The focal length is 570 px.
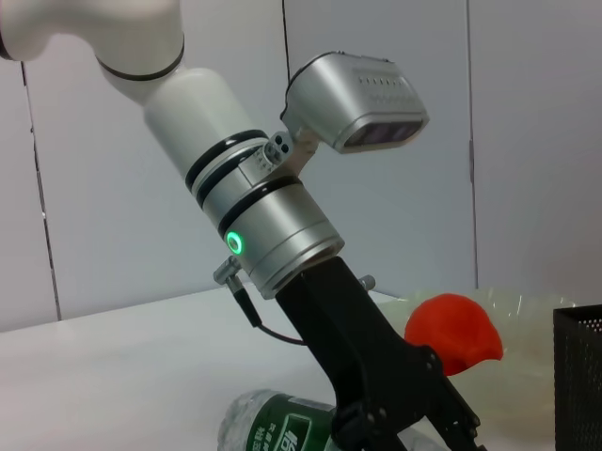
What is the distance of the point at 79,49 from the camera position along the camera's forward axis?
80.4cm

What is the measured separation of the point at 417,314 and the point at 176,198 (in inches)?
19.64

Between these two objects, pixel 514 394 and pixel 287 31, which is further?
pixel 287 31

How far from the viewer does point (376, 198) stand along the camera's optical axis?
0.808 metres

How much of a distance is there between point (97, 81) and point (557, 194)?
0.627 meters

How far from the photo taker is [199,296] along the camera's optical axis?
2.904 feet

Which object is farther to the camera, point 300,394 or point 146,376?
point 146,376

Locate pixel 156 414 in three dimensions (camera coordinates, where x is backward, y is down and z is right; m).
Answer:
(-0.490, 0.161, -0.129)

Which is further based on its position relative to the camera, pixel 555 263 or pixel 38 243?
pixel 38 243

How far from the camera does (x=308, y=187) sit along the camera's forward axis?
0.972 meters

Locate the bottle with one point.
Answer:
(281, 426)

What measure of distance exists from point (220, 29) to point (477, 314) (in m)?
0.623

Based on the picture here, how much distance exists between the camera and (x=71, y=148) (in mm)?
812

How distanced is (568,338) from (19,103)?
736 mm

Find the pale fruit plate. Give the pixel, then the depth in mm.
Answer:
(528, 310), 559 mm

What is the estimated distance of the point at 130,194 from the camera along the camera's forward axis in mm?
857

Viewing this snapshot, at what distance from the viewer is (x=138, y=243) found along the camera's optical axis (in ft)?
2.852

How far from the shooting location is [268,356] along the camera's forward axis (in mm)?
609

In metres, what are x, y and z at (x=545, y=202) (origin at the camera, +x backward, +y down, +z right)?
(-0.571, -0.024, 0.237)
